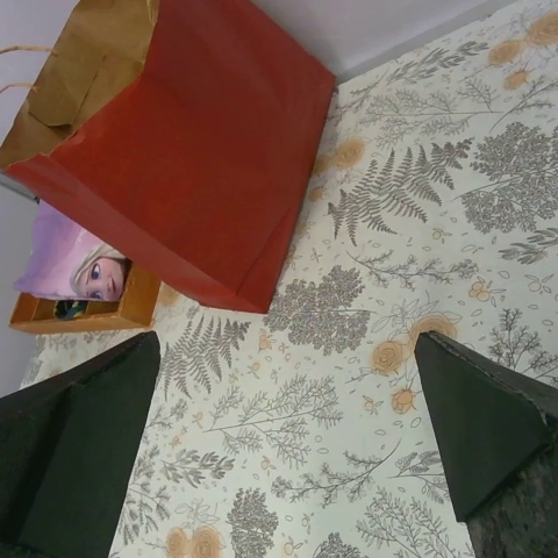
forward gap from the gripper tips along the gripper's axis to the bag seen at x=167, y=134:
0.239 meters
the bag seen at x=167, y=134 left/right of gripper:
left
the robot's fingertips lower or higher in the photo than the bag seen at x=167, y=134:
lower
